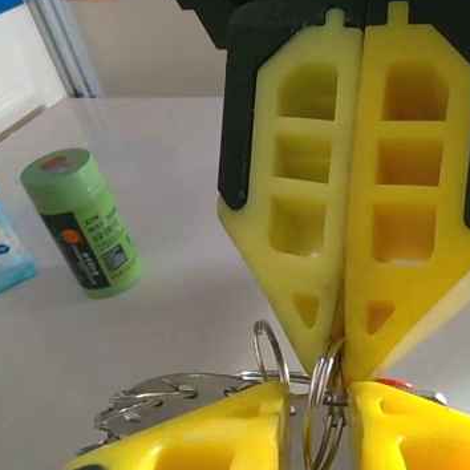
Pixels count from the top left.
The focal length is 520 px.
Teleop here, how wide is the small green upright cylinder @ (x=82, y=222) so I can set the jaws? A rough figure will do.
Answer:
49 mm
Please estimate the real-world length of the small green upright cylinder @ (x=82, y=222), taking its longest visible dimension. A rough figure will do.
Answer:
114 mm
